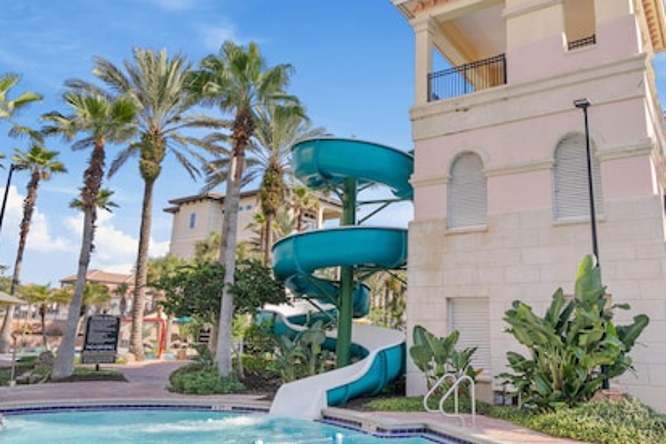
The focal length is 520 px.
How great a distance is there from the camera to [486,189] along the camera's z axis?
14.6 m

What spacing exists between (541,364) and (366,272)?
26.0ft

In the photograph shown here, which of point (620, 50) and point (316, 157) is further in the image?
point (316, 157)

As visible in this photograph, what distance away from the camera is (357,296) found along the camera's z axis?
1830 cm

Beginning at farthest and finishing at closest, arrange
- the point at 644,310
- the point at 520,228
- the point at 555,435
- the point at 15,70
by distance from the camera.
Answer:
the point at 15,70, the point at 520,228, the point at 644,310, the point at 555,435

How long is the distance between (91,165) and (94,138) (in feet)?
3.40

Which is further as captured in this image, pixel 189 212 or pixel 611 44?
pixel 189 212

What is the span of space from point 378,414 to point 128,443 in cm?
523

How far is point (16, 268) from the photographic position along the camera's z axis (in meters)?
34.3

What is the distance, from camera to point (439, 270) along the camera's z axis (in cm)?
1472

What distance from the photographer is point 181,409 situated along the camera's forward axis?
14167 mm

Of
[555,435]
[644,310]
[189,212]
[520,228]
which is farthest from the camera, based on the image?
[189,212]

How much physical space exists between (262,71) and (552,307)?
1265 centimetres

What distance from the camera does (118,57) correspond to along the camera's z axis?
24.8 meters

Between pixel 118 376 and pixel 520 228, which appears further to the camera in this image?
pixel 118 376

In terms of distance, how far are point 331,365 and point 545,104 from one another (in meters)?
10.8

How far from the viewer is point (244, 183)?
21.2 metres

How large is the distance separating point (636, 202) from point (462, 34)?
9432mm

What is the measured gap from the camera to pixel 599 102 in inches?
511

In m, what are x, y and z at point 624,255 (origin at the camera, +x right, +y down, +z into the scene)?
(7.02, 0.81, 11.95)

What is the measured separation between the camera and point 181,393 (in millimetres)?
16175

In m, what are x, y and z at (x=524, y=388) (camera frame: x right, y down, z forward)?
(4.15, 3.58, 10.99)

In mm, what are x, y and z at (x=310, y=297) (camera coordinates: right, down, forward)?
(-781, 2748, 19010)
